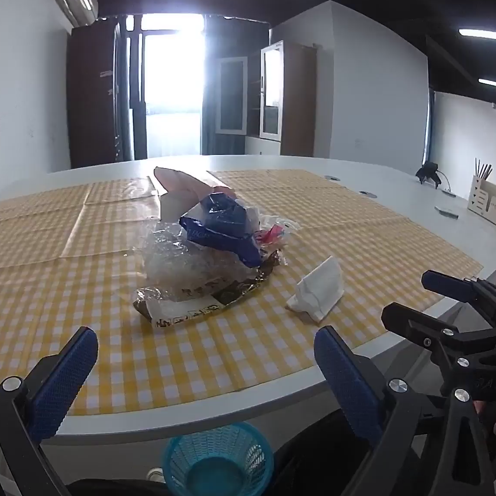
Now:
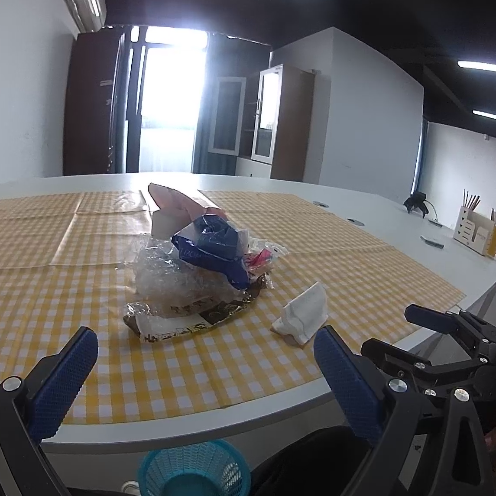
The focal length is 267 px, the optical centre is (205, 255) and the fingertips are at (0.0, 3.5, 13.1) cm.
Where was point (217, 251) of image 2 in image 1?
[225, 229]
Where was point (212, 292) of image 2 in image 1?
[224, 272]
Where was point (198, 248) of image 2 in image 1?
[206, 228]
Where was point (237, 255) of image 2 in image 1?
[246, 232]
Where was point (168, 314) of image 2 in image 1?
[179, 297]
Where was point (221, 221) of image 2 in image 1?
[228, 199]
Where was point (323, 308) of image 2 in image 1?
[338, 283]
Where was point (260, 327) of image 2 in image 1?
[275, 305]
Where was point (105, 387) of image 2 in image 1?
[118, 375]
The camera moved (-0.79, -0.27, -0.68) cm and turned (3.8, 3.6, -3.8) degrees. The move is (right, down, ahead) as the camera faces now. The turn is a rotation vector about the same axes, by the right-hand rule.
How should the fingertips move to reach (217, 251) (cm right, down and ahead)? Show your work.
Match in image 1: (225, 229)
Lens distortion: small
Corrected for the turn = (225, 229) rotated by (-3.8, -3.6, 3.8) degrees = (209, 248)
Parallax in x = 209 − 217 = -8 px, too small to triangulate
Depth by eye ≈ 29.3 cm
Right of the camera = (x − centre x) × depth / focal length = (217 − 205) × 29.3 / 267 = 1.3 cm
Down from the camera = (y − centre y) × depth / focal length = (251 − 255) × 29.3 / 267 = -0.4 cm
From the fingertips = (right, down, depth) − fingertips = (1.3, -0.4, 29.3) − (0.0, 3.5, 13.1) = (1.3, -3.9, 16.2) cm
Is that point where the fingertips would close? no
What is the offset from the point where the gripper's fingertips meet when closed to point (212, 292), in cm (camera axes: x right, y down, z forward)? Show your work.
Match in image 1: (224, 272)
Lens distortion: small
Corrected for the turn = (224, 272) rotated by (-3.8, -3.6, 3.8) degrees = (206, 290)
Parallax in x = 206 − 212 = -6 px, too small to triangulate
Depth by eye ≈ 31.5 cm
Right of the camera = (x − centre x) × depth / focal length = (212 − 205) × 31.5 / 267 = 0.8 cm
Down from the camera = (y − centre y) × depth / focal length = (292 − 255) × 31.5 / 267 = 4.4 cm
From the fingertips = (right, down, depth) − fingertips = (0.8, 4.4, 31.5) − (0.0, 3.5, 13.1) = (0.8, 0.9, 18.4) cm
Is that point where the fingertips would close? no
